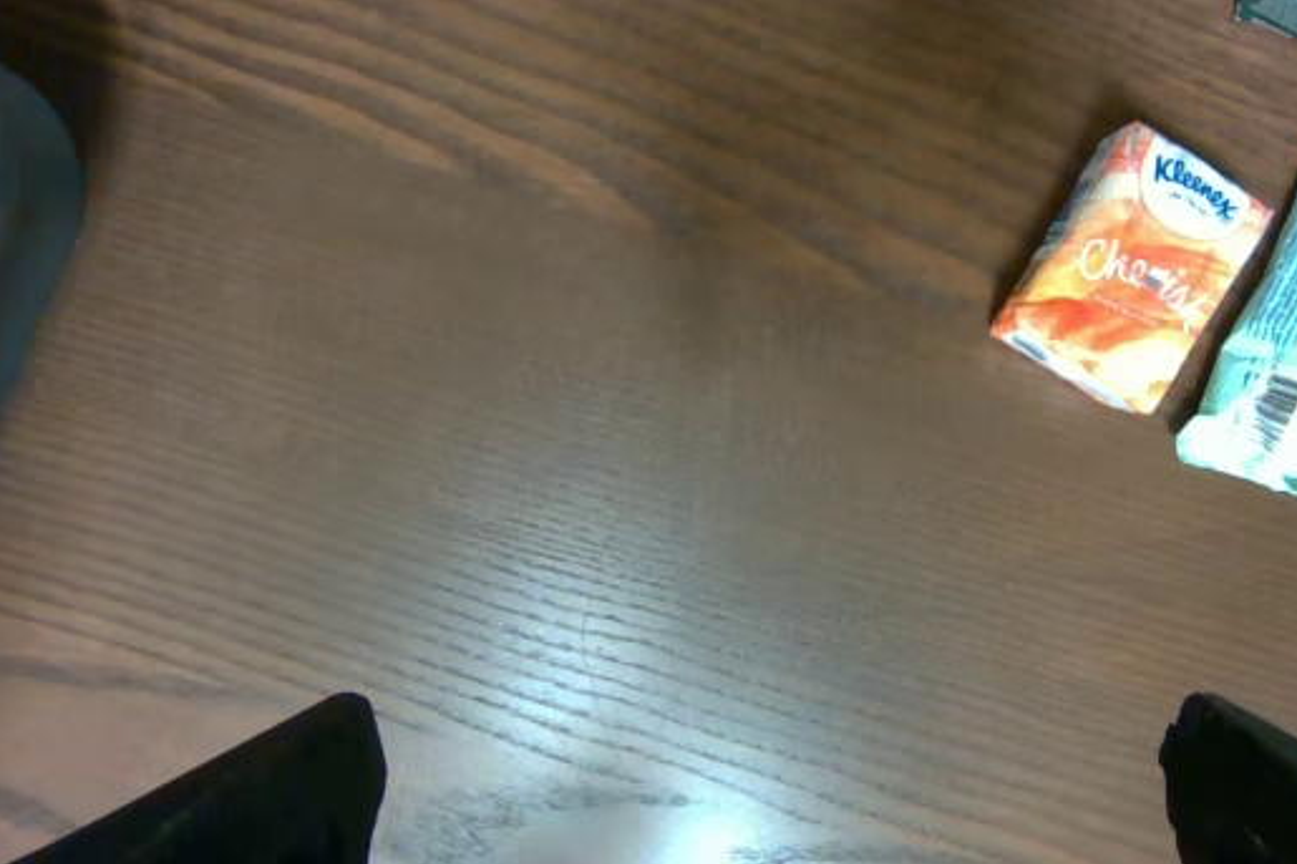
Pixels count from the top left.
Q: The orange Kleenex pack: how wide?
A: 5.4cm
Q: please estimate depth for the orange Kleenex pack
A: 24.0cm
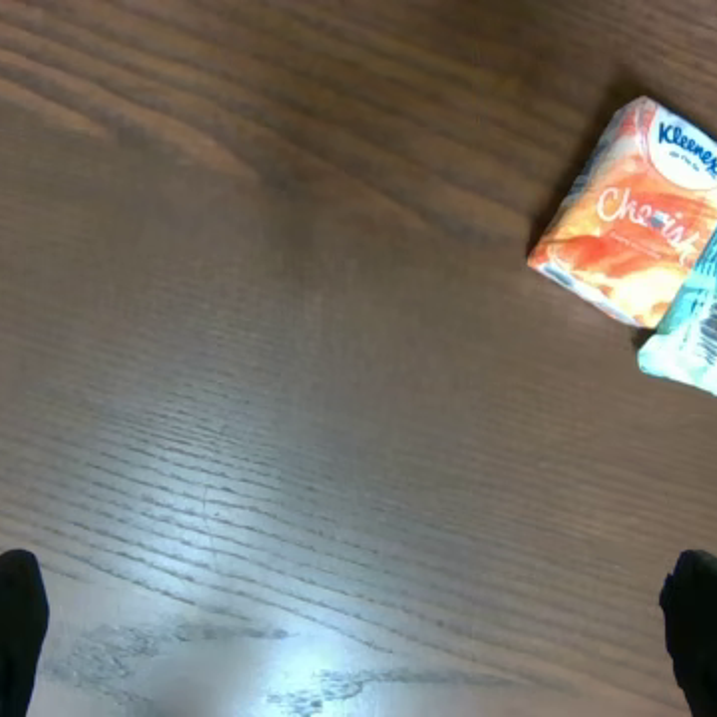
Q: please estimate depth for the orange Kleenex pack
A: 24.1cm
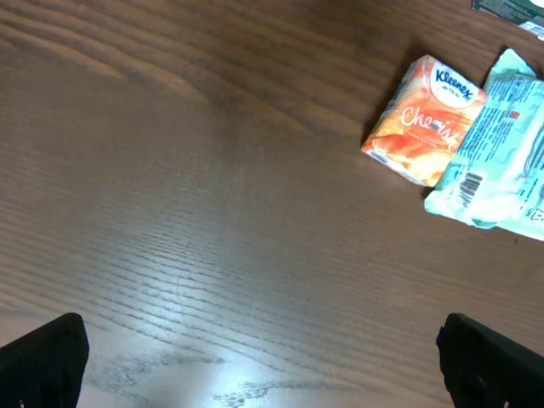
Q: please estimate depth for the green packet at (490, 194)
A: 24.8cm
